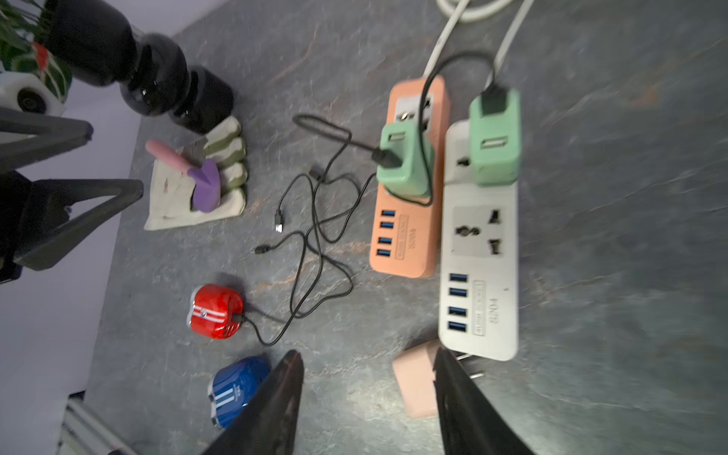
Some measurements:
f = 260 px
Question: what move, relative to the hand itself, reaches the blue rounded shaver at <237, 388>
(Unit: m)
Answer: 0.133 meters left / 0.170 meters down / 0.098 meters forward

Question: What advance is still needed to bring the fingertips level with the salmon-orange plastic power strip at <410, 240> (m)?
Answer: 0.115 meters

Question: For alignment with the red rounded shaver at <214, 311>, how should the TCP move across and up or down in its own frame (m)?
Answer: 0.180 meters left / 0.133 meters down

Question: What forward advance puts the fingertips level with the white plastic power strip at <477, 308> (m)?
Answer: 0.070 meters

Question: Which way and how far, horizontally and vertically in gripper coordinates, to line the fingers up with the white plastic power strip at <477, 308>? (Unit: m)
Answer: 0.076 meters right / 0.040 meters down

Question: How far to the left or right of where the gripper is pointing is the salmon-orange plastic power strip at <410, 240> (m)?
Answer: 0.034 meters right

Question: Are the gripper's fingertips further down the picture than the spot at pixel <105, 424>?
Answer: no

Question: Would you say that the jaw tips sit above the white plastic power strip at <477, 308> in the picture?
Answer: no

